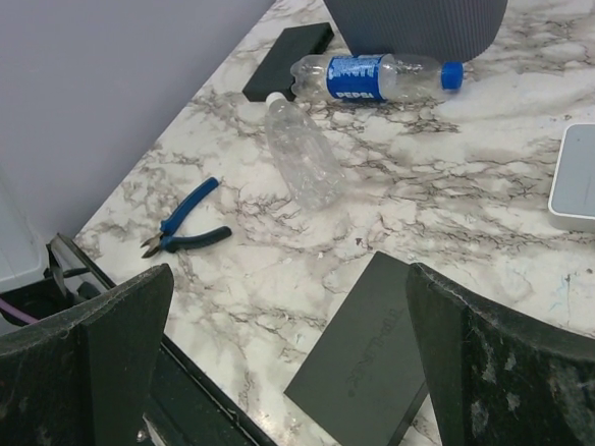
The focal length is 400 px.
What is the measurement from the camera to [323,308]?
1.343 ft

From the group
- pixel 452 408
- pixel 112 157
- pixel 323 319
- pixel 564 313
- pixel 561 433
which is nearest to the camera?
pixel 561 433

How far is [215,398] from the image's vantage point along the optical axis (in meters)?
0.413

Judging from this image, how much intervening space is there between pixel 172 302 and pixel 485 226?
381 mm

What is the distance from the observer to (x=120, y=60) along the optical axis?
73.2 centimetres

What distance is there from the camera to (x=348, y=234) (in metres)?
0.444

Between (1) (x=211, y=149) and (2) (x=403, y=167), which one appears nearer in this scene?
(2) (x=403, y=167)

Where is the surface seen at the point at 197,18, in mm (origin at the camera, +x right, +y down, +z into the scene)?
(-203, -414, 805)

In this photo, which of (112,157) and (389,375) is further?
(112,157)

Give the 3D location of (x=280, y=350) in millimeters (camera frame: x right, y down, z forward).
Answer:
(-17, 130, 406)

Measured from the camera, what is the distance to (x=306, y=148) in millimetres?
554

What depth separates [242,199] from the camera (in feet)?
1.840

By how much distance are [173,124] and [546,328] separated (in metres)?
0.779

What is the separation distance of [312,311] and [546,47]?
0.405 meters

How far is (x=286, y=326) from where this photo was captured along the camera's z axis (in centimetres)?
41.9

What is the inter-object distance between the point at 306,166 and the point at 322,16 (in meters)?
0.368

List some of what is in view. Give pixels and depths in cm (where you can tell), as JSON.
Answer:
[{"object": "clear unlabelled bottle", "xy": [304, 161]}, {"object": "blue-labelled bottle", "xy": [373, 77], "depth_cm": 49.5}]

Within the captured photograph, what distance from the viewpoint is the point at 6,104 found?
63.7 centimetres
